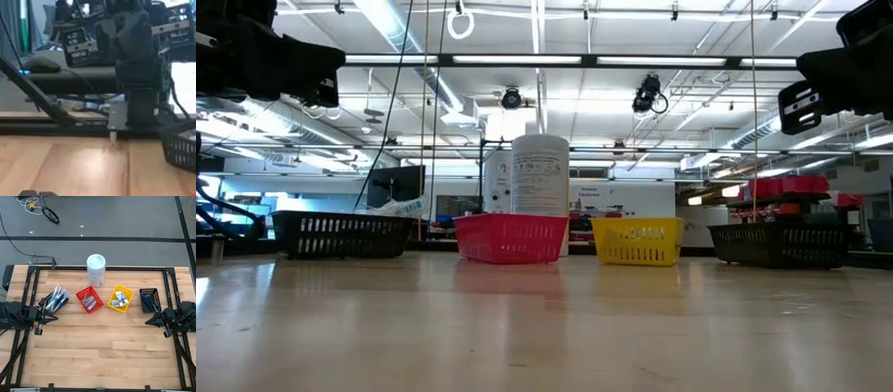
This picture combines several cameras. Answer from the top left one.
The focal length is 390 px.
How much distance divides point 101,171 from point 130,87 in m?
0.208

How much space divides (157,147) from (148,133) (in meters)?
0.043

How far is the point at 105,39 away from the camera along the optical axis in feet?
1.942

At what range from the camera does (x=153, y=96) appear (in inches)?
29.74

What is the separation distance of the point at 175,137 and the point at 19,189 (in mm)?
241

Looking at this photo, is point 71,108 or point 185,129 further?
point 71,108

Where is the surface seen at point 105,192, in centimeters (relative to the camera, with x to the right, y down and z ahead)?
(0.9, 12.8, 53.5)

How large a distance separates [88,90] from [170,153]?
0.501 metres

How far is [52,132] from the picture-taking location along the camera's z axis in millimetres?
769

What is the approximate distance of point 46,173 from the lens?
0.592 meters

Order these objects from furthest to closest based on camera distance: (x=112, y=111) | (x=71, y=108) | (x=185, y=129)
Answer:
(x=71, y=108) → (x=112, y=111) → (x=185, y=129)

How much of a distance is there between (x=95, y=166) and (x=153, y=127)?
17.3 cm

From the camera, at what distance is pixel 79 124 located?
0.766 meters

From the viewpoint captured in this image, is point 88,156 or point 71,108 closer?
point 88,156

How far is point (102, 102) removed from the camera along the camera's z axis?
42.92 inches

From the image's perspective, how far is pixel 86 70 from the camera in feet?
3.677

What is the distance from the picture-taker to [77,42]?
619mm

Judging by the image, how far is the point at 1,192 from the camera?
0.522 meters

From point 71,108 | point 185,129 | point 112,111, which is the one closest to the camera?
point 185,129

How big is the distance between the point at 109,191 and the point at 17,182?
134mm

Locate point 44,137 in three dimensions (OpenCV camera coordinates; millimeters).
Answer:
(-103, 77, 760)

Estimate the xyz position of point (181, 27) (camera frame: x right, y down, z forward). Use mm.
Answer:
(111, -97, 601)
